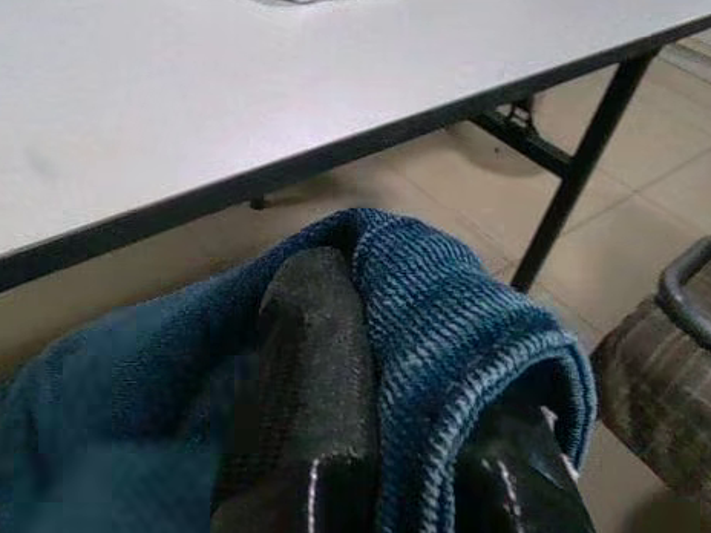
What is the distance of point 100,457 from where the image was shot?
11.7 centimetres

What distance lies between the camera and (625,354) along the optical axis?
0.665m

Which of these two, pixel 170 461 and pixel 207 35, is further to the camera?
pixel 207 35

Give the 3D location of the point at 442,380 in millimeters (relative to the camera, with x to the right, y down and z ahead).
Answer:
(9, 11, 63)

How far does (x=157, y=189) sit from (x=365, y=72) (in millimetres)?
149

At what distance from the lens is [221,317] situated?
0.353 ft

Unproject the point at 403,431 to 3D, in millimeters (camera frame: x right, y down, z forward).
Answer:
(5, 16, 62)

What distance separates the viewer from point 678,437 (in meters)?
0.654

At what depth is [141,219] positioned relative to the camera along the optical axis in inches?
8.51

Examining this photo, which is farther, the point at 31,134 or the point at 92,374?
the point at 31,134

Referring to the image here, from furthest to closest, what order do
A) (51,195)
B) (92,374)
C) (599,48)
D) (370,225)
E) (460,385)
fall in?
(599,48), (51,195), (92,374), (370,225), (460,385)

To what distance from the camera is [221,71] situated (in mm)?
296

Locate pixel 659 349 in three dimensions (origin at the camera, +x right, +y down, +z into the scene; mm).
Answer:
(308, 85, 651)

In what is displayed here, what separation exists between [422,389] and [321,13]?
348mm

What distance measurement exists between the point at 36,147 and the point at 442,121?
0.192 metres

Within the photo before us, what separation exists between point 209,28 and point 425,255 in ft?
0.952

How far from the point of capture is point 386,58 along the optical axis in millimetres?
340

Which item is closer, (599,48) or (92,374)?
(92,374)

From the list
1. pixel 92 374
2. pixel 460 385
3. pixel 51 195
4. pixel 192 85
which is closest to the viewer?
pixel 460 385

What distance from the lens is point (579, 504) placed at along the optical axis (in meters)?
0.064

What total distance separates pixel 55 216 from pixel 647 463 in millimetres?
690

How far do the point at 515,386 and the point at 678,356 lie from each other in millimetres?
657

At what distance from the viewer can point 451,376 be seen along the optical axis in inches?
2.48
